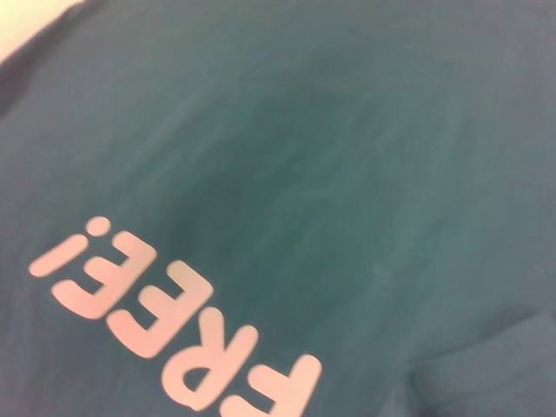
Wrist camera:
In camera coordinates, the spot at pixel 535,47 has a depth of 389 millimetres.
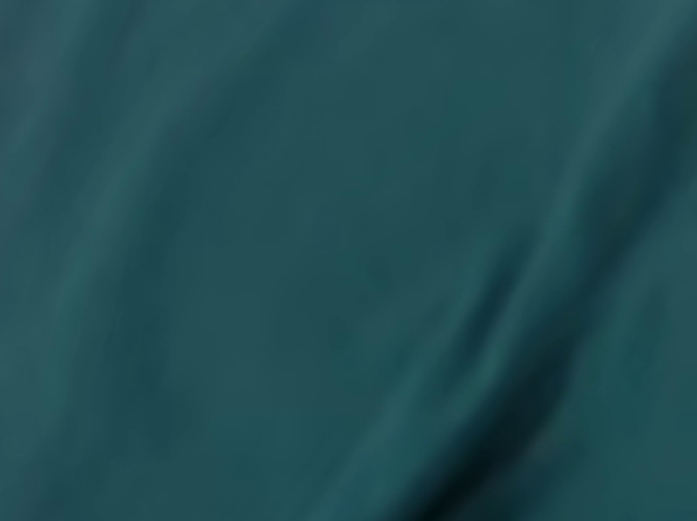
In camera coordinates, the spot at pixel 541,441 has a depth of 280 millimetres.
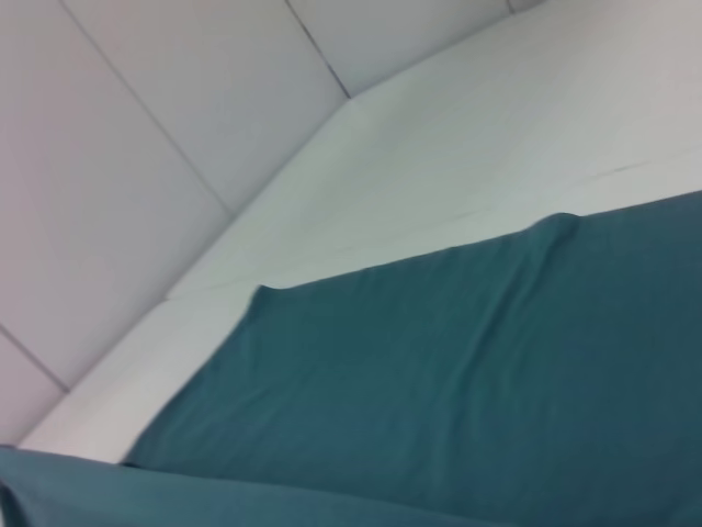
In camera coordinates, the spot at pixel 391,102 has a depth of 1132 millimetres.
